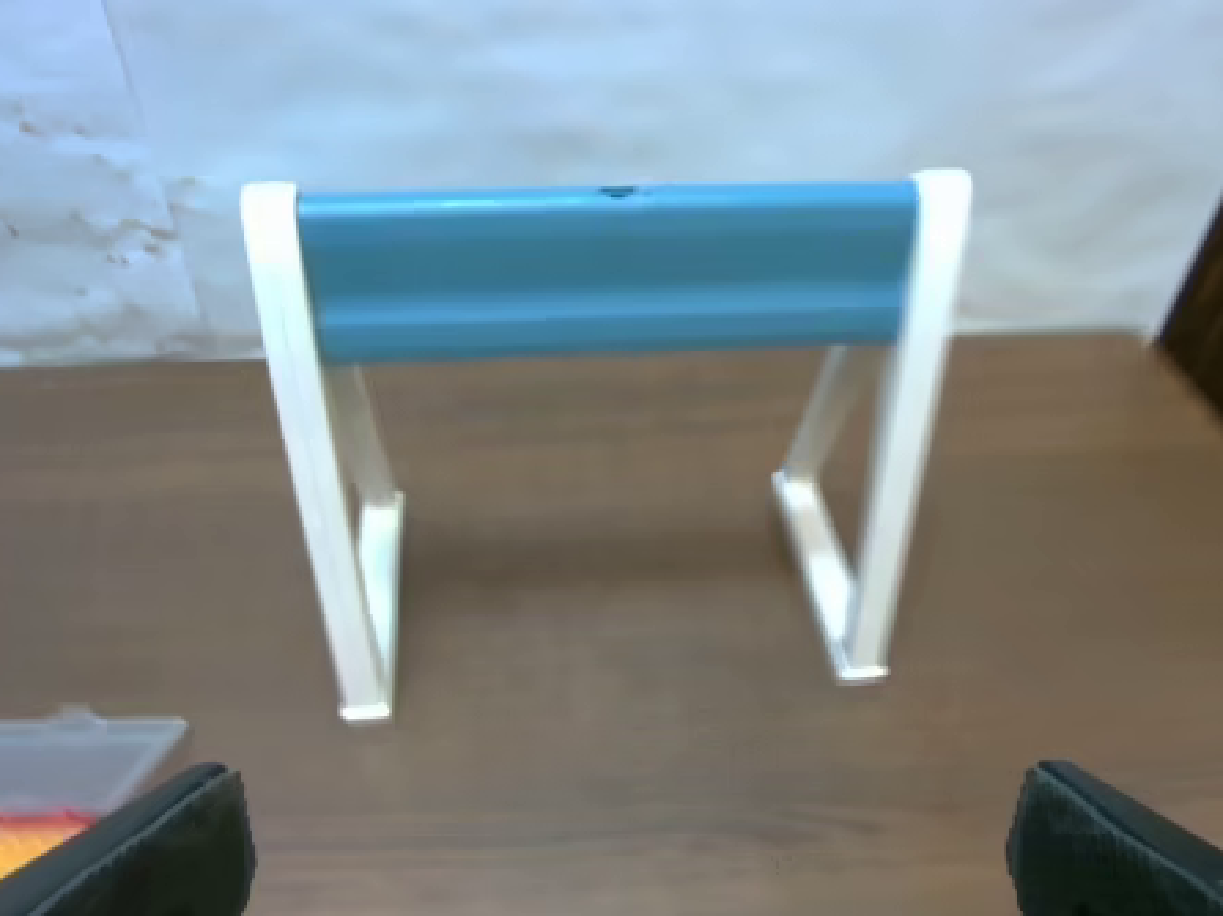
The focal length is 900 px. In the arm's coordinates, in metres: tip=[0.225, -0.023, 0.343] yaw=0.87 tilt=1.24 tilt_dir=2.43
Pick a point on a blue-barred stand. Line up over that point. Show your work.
Blue-barred stand: at (610, 261)
Spot straight below the gripper: below the picture
Error right in the picture ≈ -0.012 m
Error up in the picture ≈ 0.290 m
Picture right, in the arm's axes = (cos(yaw), sin(yaw)) = (cos(0.87), sin(0.87)) = (0.645, 0.764)
Picture up, in the arm's axes = (-sin(yaw), cos(yaw)) = (-0.764, 0.645)
Move = error right * picture right + error up * picture up = -0.012 * (0.645, 0.764) + 0.290 * (-0.764, 0.645) = (-0.229, 0.178) m
New position = tip + move = (0.225, -0.023) + (-0.229, 0.178) = (-0.004, 0.155) m
Distance to move = sqrt((-0.229)^2 + 0.178^2) = 0.290 m
Lined up before the move (within 0.02 m)? 0.290 >= 0.02, so no
